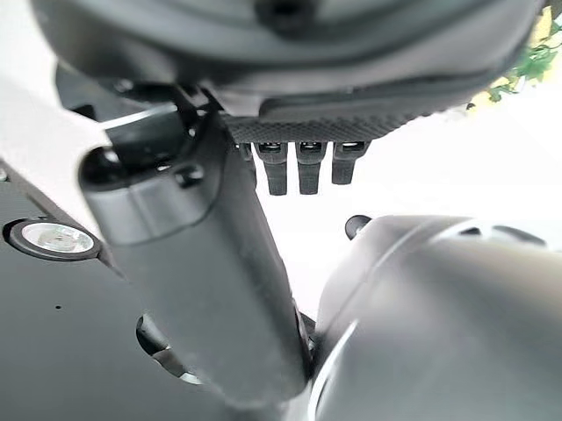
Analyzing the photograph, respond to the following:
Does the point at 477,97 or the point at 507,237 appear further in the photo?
the point at 477,97

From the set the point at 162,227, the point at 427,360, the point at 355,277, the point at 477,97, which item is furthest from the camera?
the point at 477,97

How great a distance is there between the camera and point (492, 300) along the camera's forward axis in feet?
0.293

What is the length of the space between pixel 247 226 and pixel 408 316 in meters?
0.069

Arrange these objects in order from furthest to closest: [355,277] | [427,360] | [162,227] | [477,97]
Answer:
[477,97]
[355,277]
[427,360]
[162,227]

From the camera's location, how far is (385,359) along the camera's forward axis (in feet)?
0.289

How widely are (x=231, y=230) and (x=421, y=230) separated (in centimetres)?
8.6

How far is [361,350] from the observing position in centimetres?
9.5

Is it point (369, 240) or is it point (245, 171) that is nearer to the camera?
point (245, 171)

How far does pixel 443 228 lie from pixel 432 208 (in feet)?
1.420

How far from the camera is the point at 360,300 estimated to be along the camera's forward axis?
107 mm

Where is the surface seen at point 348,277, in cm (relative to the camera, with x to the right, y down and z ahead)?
(3.1, 2.7, 11.8)

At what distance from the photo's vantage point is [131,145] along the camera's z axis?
0.200ft

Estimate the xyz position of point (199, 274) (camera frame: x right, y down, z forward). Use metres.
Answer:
(-0.020, 0.015, 0.067)

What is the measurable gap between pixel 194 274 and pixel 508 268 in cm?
11.0

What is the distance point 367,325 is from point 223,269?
6.3cm

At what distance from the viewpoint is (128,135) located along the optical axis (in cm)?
6.0

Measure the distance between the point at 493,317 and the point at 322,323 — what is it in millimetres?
59

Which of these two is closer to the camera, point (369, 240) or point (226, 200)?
point (226, 200)

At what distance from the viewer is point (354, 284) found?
11.1 cm

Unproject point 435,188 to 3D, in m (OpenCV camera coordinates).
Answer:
(0.285, -0.053, 0.486)

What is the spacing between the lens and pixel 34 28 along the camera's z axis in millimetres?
795

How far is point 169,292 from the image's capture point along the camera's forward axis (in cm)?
7.0
